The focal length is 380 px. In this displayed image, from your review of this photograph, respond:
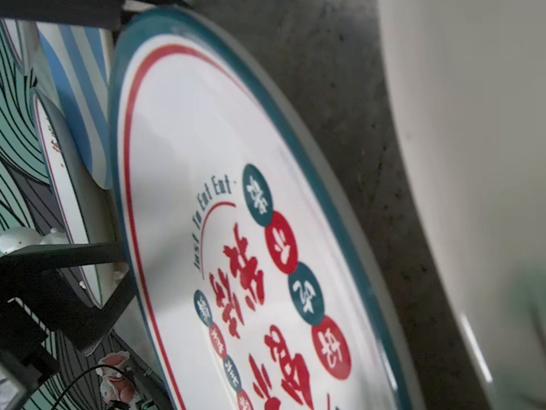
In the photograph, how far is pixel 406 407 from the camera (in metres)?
0.056

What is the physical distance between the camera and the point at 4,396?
138mm

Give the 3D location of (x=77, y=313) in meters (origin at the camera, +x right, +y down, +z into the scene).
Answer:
(-0.107, 0.060, 0.248)

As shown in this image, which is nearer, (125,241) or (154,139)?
(154,139)

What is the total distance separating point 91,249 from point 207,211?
4.09 inches

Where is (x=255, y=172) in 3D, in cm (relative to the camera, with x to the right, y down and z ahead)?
(-0.4, -0.8, 11.7)

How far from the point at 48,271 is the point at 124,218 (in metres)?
0.065

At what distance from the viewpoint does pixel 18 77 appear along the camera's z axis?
63.9 cm

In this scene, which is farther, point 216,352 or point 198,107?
point 216,352

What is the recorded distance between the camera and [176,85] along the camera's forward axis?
13.0 centimetres

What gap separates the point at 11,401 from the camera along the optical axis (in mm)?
139

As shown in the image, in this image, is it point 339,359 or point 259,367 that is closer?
point 339,359

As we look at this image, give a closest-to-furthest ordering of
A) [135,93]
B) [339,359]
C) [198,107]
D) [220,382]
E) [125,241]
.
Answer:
[339,359]
[198,107]
[135,93]
[220,382]
[125,241]

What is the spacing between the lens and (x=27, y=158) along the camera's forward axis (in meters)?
0.634

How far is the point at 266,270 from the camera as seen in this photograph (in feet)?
0.420

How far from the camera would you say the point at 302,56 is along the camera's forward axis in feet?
0.322

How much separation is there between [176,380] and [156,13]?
17.1cm

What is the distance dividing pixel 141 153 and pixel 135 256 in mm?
64

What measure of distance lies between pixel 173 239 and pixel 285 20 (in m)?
0.119

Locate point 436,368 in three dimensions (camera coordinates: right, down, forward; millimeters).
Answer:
(37, 35, 77)

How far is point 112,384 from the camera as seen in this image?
501 millimetres

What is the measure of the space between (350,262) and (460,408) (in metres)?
0.045

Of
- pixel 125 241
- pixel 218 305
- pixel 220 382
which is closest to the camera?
pixel 218 305
